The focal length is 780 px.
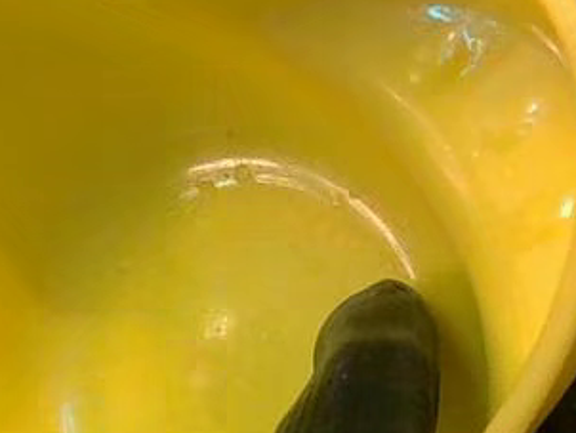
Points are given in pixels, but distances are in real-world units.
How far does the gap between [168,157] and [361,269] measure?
3.6 cm

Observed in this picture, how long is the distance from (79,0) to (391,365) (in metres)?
0.05

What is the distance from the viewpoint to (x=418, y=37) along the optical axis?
83mm

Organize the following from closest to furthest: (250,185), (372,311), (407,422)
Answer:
(407,422) → (372,311) → (250,185)

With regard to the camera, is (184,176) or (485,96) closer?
(485,96)

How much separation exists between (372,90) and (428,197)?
15mm

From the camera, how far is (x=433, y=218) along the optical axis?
0.10 metres

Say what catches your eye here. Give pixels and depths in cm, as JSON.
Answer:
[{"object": "bowl", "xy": [163, 281], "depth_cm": 13.2}]

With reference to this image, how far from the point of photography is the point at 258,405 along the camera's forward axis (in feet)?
0.40

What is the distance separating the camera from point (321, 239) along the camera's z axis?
118 mm

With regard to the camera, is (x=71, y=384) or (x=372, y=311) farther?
(x=71, y=384)

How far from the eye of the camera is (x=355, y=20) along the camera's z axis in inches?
3.38

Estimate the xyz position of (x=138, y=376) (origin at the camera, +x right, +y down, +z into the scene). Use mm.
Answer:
(-25, 28, 135)

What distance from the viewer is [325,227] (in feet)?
0.39

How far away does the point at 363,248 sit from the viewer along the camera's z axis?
0.11m

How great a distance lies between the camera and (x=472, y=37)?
7.9 centimetres

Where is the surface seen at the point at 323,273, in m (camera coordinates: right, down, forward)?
(0.005, 0.009, 0.117)
